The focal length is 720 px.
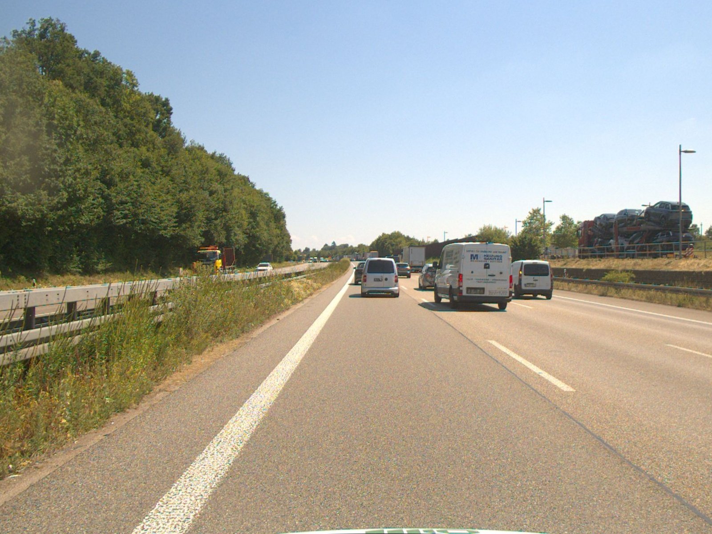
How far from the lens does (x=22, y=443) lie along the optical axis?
6029 millimetres

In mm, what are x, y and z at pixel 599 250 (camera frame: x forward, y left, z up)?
(62493, -21471, 1415)

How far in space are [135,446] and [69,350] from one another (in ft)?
9.90

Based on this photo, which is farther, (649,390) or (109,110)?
(109,110)

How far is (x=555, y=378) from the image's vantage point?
10.0 meters

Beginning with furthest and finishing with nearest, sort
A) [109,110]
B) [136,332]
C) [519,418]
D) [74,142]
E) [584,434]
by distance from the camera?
[109,110], [74,142], [136,332], [519,418], [584,434]

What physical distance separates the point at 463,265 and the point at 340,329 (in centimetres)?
826

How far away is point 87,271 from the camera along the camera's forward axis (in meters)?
68.8

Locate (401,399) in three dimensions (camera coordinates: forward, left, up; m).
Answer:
(8.40, -0.53, -1.48)

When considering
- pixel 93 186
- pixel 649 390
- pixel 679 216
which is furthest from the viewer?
pixel 93 186

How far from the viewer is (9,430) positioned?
6.05 metres

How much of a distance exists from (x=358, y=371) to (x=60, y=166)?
52.4 meters

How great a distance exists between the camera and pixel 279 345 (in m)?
13.7

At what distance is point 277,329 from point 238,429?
10.2 m

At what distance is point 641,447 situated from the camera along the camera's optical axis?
6227mm

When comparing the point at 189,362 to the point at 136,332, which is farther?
the point at 189,362

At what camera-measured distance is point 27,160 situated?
170ft

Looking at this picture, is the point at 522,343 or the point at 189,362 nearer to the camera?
the point at 189,362

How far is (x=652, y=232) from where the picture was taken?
52.4m

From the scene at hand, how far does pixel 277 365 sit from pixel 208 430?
431 cm

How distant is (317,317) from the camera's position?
68.5 feet

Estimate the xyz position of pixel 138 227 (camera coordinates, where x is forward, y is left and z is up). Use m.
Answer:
(75.30, 22.51, 3.88)

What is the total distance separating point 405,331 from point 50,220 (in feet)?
148
